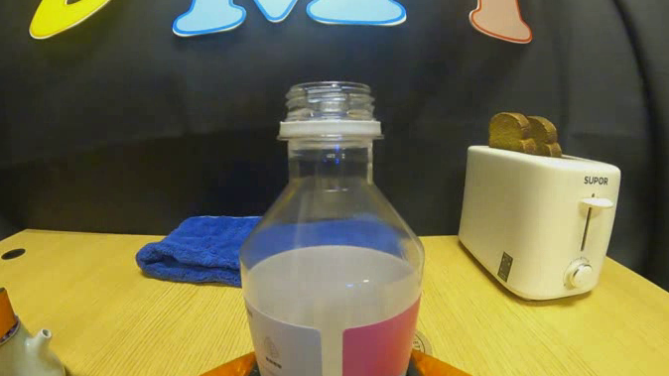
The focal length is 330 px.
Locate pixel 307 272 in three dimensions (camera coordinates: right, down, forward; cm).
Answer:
(-0.7, 2.5, 7.9)

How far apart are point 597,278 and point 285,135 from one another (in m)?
0.369

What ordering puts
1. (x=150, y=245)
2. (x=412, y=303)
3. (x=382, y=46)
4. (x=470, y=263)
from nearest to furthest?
(x=412, y=303)
(x=150, y=245)
(x=470, y=263)
(x=382, y=46)

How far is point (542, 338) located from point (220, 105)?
0.510 m

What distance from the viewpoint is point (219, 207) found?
1.561ft

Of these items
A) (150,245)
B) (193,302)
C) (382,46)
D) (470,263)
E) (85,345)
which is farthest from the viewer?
(382,46)

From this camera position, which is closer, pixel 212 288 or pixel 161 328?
pixel 161 328

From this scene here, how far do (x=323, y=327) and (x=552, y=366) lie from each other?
225 mm

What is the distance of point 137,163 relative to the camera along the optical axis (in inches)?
17.58

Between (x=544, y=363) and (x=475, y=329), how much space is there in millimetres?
76

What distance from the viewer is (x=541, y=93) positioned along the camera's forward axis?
0.473 metres

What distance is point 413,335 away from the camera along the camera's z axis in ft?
0.305

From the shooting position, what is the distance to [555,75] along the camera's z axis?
0.469 metres

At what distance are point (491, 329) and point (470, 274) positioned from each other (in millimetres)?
125

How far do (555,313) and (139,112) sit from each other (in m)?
0.636

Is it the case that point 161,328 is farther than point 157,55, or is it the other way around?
point 157,55

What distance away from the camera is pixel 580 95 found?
0.477m

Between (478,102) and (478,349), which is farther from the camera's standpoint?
(478,102)

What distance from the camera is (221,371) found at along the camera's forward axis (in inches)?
4.04

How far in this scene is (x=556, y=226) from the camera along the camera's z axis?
23.9 cm

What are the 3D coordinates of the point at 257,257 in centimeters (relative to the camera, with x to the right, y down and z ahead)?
(-2.2, 2.2, 8.5)

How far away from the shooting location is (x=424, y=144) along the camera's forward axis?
47.3 cm

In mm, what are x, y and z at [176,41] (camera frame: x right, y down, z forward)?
(-246, -271, 402)
